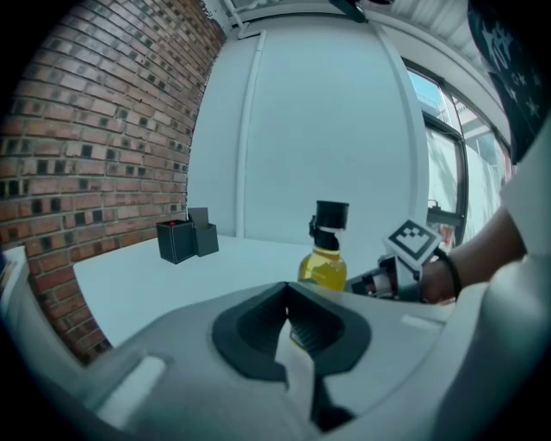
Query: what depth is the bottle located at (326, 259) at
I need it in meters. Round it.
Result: 0.12 meters
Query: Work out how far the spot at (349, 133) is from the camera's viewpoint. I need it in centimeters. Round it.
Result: 49 centimeters
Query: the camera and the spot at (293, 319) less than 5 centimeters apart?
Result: no
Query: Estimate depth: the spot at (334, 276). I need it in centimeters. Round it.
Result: 12 centimeters
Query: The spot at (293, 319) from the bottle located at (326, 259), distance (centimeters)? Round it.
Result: 6 centimeters
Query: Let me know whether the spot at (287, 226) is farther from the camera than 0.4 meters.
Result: yes
